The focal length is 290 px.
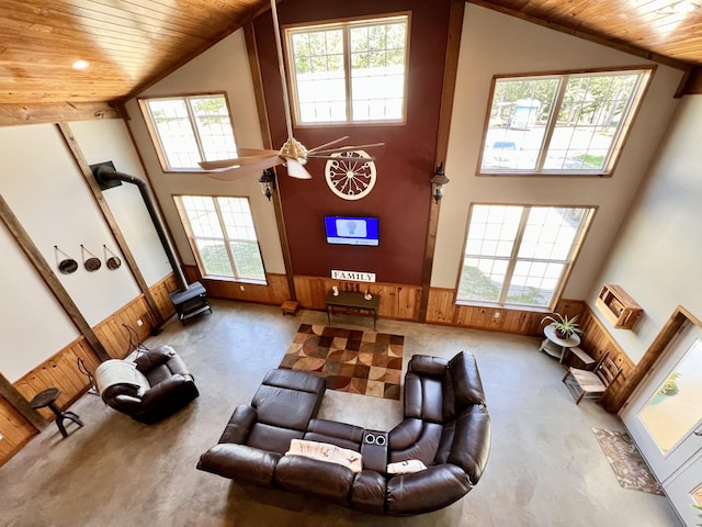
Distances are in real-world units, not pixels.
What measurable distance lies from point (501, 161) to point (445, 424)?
3757 mm

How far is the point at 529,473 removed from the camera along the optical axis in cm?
348

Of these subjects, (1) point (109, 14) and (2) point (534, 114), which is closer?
(1) point (109, 14)

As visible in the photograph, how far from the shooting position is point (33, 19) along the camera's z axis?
8.14 ft

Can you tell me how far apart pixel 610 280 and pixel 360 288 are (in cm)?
400

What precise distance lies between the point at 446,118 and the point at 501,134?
0.84 m

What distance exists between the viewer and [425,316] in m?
5.77

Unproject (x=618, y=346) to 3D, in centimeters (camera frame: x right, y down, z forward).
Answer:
(374, 116, 407)

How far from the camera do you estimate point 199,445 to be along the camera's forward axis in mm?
3904

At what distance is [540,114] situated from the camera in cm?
401

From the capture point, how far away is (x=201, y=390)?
15.3 feet

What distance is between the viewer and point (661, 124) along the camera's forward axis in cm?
361

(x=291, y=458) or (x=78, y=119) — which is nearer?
(x=291, y=458)

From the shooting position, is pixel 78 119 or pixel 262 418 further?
pixel 78 119

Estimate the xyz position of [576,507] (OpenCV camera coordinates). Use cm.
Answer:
(247, 267, 318)

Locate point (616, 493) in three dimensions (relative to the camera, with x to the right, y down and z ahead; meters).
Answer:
(3.00, 2.59, 3.27)

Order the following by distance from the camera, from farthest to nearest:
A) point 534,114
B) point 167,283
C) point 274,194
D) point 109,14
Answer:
point 167,283
point 274,194
point 534,114
point 109,14

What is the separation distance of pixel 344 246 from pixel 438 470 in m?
3.65

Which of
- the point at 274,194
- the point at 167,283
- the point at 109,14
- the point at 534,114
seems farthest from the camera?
the point at 167,283

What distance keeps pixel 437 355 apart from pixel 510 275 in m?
1.92

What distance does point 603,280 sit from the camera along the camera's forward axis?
4.52 meters

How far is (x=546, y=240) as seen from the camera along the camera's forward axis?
4762 mm

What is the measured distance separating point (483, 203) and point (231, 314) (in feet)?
17.7
